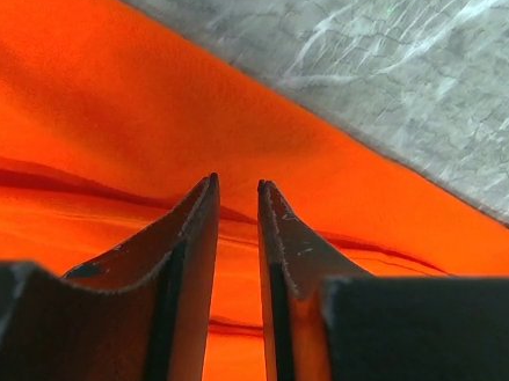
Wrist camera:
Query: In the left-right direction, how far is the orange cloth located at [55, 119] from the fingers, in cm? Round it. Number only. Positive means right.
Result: -5
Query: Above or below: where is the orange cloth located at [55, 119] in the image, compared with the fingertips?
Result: above
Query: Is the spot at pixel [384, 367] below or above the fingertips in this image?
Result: below
